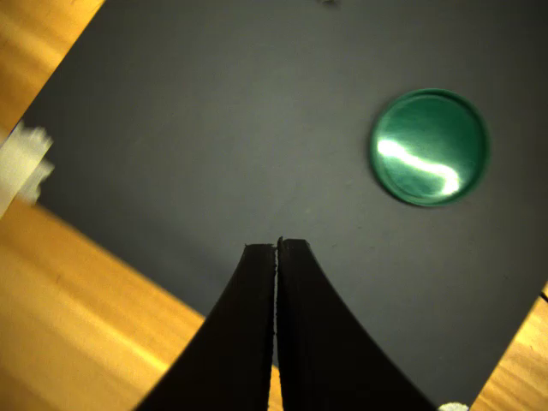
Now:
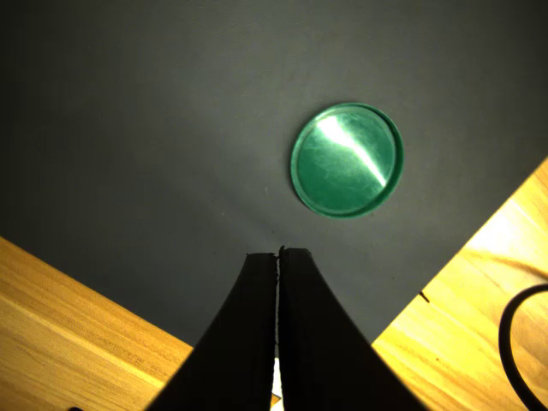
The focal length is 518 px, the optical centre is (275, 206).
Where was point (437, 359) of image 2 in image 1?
out of view
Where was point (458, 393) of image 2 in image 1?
out of view
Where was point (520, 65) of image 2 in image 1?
out of view
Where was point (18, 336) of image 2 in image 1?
[115, 399]
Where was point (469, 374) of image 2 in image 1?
out of view
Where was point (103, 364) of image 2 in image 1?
out of view
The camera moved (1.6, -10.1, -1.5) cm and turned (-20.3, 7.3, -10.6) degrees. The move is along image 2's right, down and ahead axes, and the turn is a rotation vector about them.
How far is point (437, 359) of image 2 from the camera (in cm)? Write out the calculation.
Match in image 1: out of view, so can't triangulate
Estimated depth ≈ 38.2 cm
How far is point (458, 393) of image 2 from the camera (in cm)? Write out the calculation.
Match in image 1: out of view, so can't triangulate
Estimated depth ≈ 39.3 cm
